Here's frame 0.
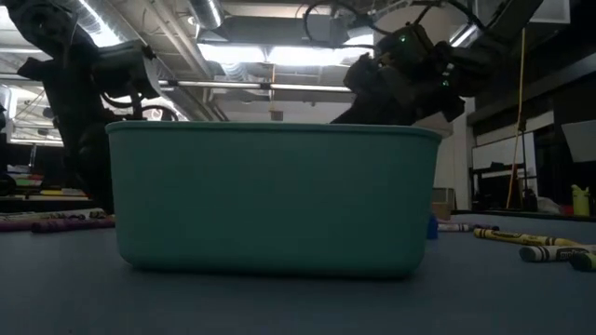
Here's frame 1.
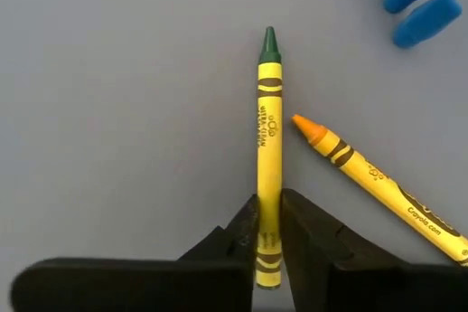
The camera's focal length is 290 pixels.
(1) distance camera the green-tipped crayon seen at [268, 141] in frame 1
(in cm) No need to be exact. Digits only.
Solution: 10
